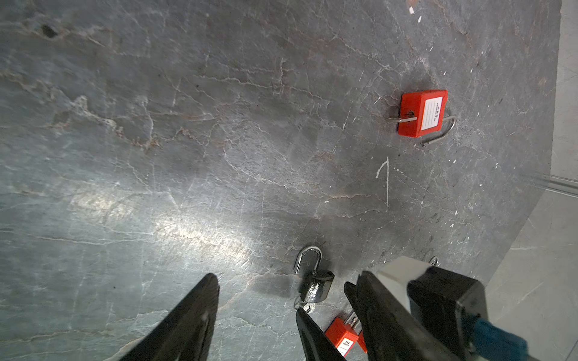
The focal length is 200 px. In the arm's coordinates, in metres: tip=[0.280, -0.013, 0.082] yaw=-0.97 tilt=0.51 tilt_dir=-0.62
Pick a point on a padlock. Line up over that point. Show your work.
Padlock: at (316, 285)
Going straight down, the gripper lands at: (241, 214)
Error right in the picture ≈ 0.072 m
Error up in the picture ≈ -0.093 m
Picture right, in the arm's axes = (cos(yaw), sin(yaw)) = (cos(-0.97), sin(-0.97)) = (0.565, -0.825)
Picture up, in the arm's axes = (-sin(yaw), cos(yaw)) = (0.825, 0.565)
Move = error right · picture right + error up · picture up = 0.072 · (0.565, -0.825) + (-0.093) · (0.825, 0.565) = (-0.036, -0.112) m
New position = tip + move = (0.280, -0.013) + (-0.036, -0.112) = (0.244, -0.125) m
Distance to move = √((-0.036)² + (-0.112)²) = 0.118 m
Lined up already (within 0.02 m)? 0.118 ≥ 0.02, so no
